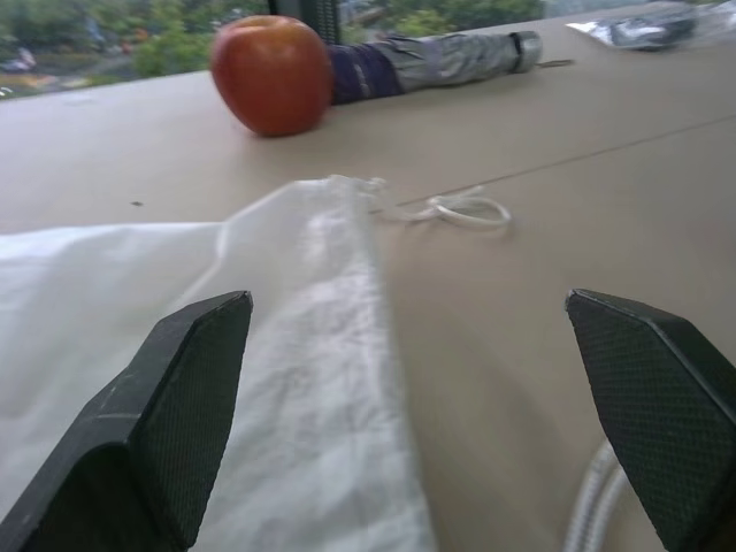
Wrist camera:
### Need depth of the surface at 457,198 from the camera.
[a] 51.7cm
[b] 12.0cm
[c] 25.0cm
[c] 25.0cm

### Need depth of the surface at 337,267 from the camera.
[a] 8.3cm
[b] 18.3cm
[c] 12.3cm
[b] 18.3cm

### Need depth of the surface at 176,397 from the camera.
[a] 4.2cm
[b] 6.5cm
[b] 6.5cm

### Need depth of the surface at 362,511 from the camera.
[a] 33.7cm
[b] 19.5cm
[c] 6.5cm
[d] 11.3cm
[d] 11.3cm

